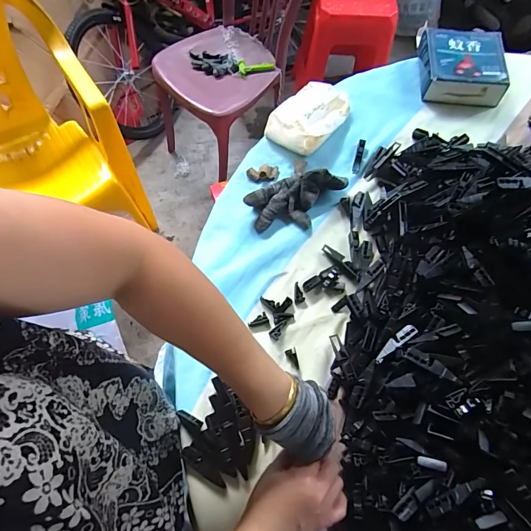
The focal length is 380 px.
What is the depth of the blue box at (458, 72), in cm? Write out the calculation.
Endpoints: (418, 67), (507, 67)
Actual size ~ 16.6 cm
Size in pixels = 507 - 418 = 89 px
Depth = focal length * actual size / size in pixels = 380 * 16.6 / 89 = 70.9 cm
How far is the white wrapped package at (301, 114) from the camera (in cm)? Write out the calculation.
Endpoints: (335, 87), (279, 146)
Actual size ~ 14.2 cm
Size in pixels = sqrt((335 - 279)**2 + (146 - 87)**2) = 81 px
Depth = focal length * actual size / size in pixels = 380 * 14.2 / 81 = 66.6 cm
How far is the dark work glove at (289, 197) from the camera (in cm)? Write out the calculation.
Endpoints: (254, 222), (348, 183)
Actual size ~ 15.9 cm
Size in pixels = sqrt((348 - 254)**2 + (222 - 183)**2) = 102 px
Depth = focal length * actual size / size in pixels = 380 * 15.9 / 102 = 59.2 cm
